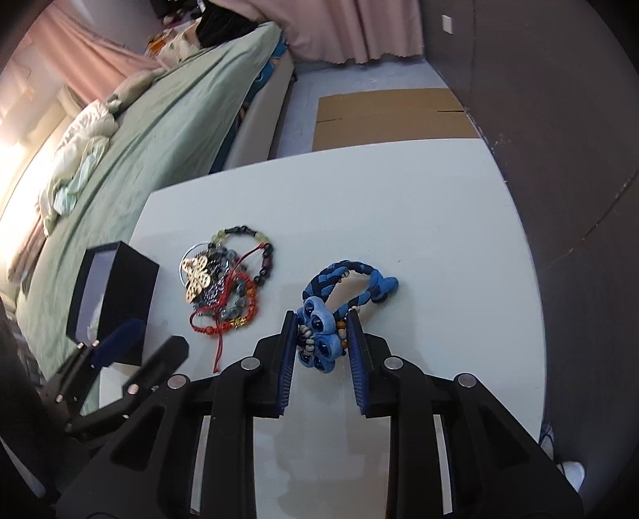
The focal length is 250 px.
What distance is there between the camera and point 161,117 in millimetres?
500

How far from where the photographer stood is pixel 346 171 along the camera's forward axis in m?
0.22

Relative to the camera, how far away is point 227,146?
1.948 feet

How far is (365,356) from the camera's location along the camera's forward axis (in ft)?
0.27

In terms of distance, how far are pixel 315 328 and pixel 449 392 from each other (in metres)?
0.07

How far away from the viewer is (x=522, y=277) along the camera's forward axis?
132 millimetres

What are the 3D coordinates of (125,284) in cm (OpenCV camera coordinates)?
(-19.3, 2.9, 18.6)

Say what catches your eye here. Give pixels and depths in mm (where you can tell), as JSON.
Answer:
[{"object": "blue braided bracelet", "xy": [347, 293]}, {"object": "white desk", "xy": [419, 207], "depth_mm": 182}]

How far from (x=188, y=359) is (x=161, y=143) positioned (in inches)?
18.24

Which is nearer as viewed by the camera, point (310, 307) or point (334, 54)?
point (310, 307)

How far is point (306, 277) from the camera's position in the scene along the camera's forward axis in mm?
184

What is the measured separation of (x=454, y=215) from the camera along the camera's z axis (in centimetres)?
17.0

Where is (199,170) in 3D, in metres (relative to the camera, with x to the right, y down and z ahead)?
(-0.256, -0.182, 0.456)

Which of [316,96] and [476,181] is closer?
[476,181]

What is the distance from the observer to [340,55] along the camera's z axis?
1126 millimetres

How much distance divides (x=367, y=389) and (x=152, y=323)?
236 mm

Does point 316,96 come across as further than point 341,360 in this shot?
Yes

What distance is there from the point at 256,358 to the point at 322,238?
0.419 ft
